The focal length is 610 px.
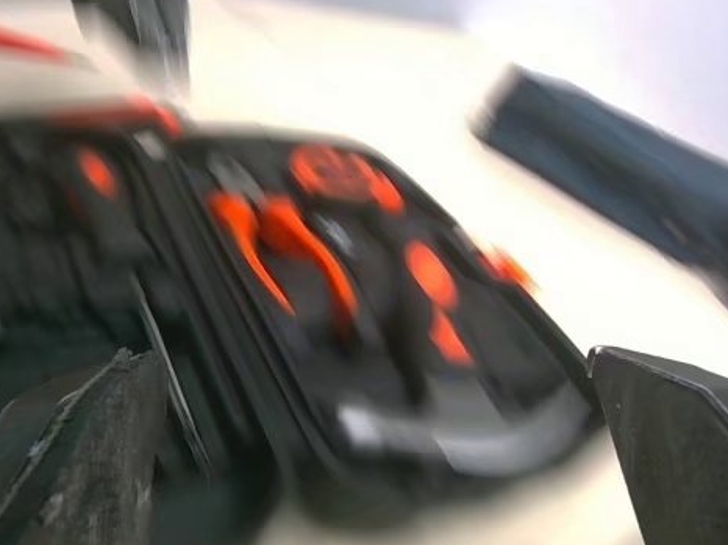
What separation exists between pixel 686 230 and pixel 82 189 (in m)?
0.427

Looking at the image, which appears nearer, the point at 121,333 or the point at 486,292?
the point at 121,333

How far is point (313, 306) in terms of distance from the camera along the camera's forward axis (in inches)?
10.01

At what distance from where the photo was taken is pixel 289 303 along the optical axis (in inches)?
9.78

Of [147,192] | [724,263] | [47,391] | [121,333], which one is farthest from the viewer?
[724,263]

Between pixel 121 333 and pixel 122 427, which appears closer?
pixel 122 427

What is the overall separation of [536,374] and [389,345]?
6.5 cm

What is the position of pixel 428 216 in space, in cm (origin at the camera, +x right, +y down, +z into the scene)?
(3.5, -3.1, 34.4)

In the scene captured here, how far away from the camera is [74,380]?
75mm

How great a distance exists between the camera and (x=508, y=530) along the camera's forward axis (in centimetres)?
21.0

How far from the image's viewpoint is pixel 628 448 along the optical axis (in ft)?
0.293

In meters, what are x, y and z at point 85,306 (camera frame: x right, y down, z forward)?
(-0.101, 0.012, 0.215)

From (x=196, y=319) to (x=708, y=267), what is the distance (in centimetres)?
41.3

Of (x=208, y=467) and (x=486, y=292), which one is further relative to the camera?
(x=486, y=292)

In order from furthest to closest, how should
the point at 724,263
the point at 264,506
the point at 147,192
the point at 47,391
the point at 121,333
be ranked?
1. the point at 724,263
2. the point at 147,192
3. the point at 121,333
4. the point at 264,506
5. the point at 47,391

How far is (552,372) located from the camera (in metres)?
0.264

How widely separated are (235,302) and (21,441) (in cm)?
17.1

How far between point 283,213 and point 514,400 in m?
0.140

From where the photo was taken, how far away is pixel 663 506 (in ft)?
0.259

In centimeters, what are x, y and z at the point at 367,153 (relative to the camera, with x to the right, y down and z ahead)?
(0.2, -7.2, 37.6)

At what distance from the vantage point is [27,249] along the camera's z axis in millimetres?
233

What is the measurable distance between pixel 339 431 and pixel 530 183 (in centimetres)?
37.3

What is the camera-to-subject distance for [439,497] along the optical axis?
7.66 inches
